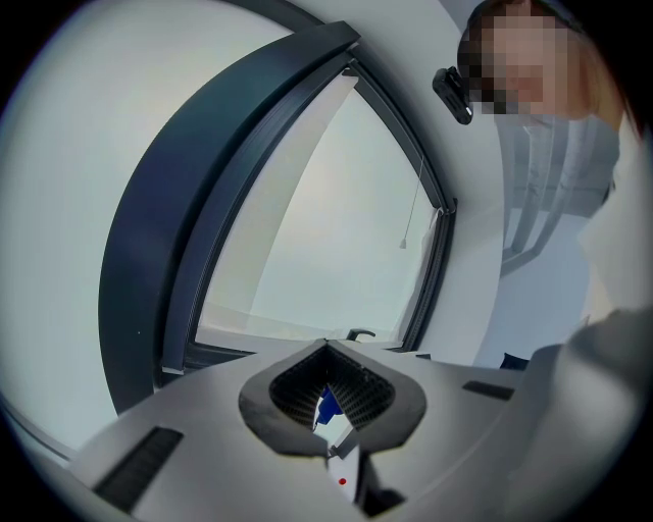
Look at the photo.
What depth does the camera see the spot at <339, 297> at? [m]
0.402 m, roughly.

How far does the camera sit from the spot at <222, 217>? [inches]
6.2 in from the camera.

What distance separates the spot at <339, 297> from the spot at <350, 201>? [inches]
Straight line: 9.9 in.

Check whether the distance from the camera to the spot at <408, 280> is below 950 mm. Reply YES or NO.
YES.

